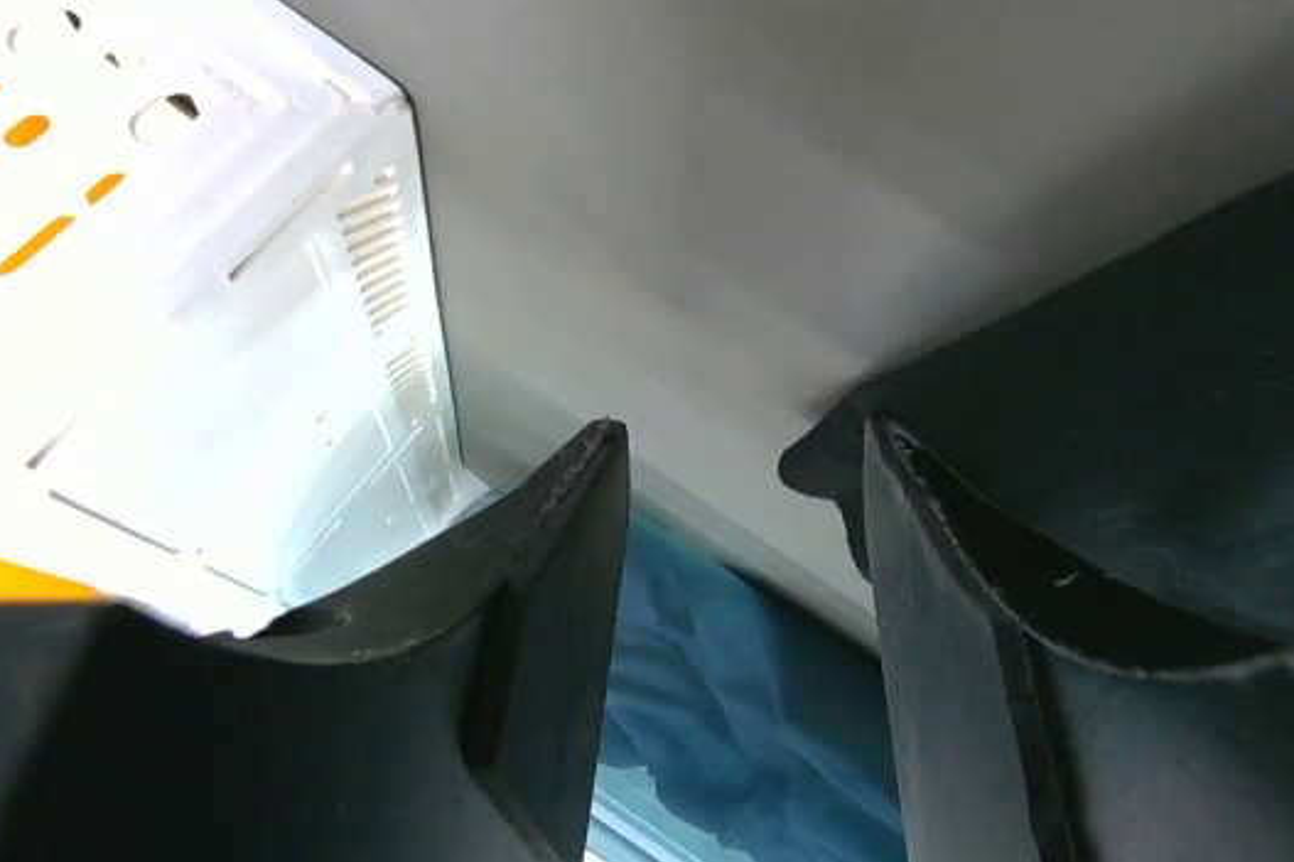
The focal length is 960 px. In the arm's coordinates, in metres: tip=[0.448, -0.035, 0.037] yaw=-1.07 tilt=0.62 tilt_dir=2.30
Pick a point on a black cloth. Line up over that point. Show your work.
Black cloth: pixel (1255, 416)
Going straight down, the gripper lands at: (800, 361)
Error right in the image ≈ 0.055 m
Error up in the image ≈ 0.048 m, ignoring height (the point only appears below the landing spot because of the viewpoint)
Image right, in the arm's axes = (cos(yaw), sin(yaw)) = (cos(-1.07), sin(-1.07)) = (0.480, -0.877)
Image up, in the arm's axes = (-sin(yaw), cos(yaw)) = (0.877, 0.480)
Move = error right × image right + error up × image up = 0.055 × (0.480, -0.877) + 0.048 × (0.877, 0.480) = (0.068, -0.025) m
Goal = tip + move = (0.448, -0.035) + (0.068, -0.025) = (0.516, -0.060) m
Length of the move = √(0.068² + (-0.025)²) = 0.072 m
Lined up to begin with (within 0.02 m)? 0.072 ≥ 0.02, so no
